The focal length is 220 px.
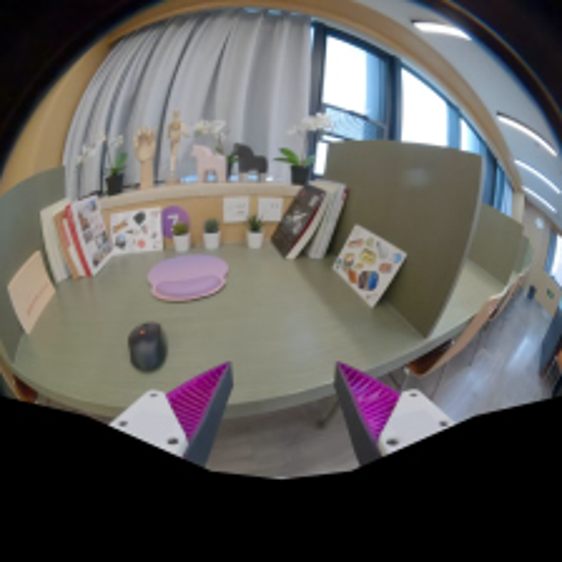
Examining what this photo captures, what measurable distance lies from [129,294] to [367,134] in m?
1.68

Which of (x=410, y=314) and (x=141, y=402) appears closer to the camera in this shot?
(x=141, y=402)

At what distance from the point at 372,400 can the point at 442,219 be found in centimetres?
39.4

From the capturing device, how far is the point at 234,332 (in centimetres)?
38.6

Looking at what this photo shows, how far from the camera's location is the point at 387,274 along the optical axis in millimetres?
469

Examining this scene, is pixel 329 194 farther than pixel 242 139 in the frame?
No

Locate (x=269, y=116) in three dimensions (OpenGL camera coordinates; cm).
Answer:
(-5.8, 81.4, -86.7)

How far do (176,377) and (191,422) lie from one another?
24.7 cm

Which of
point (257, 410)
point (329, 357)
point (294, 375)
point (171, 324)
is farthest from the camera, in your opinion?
point (171, 324)

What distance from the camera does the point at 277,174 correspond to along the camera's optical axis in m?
1.05

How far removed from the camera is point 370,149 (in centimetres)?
48.7

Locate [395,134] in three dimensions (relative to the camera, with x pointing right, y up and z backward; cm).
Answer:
(86.0, 110.4, -120.7)

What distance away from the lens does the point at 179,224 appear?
651mm

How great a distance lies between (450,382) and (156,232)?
1883 mm

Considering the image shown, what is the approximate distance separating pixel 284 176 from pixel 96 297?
40.08 inches

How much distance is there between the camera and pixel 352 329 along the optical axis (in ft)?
1.36

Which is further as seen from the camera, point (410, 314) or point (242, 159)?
point (242, 159)

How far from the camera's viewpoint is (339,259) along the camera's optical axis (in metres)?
0.63

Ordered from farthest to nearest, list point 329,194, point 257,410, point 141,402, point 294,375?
point 329,194 > point 294,375 > point 257,410 > point 141,402

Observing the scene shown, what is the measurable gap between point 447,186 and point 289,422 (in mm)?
1120

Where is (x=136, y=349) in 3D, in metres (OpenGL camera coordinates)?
(-0.226, -0.109, -0.275)

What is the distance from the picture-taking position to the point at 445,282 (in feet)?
1.11

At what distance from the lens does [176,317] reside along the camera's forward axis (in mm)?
402
